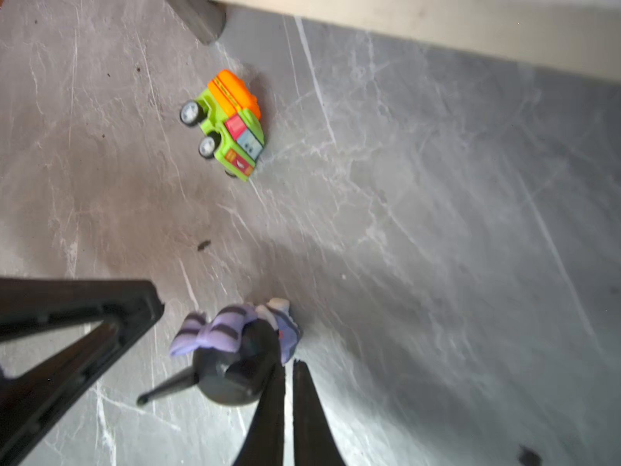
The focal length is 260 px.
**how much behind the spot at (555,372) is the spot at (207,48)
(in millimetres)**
70 millimeters

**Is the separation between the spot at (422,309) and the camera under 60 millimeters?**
no

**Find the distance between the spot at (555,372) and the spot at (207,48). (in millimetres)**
241 millimeters

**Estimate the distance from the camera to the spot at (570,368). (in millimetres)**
102 millimeters

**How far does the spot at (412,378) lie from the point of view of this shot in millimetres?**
115 millimeters

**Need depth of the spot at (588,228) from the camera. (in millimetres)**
105 millimeters

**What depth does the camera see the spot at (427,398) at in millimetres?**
113 millimeters

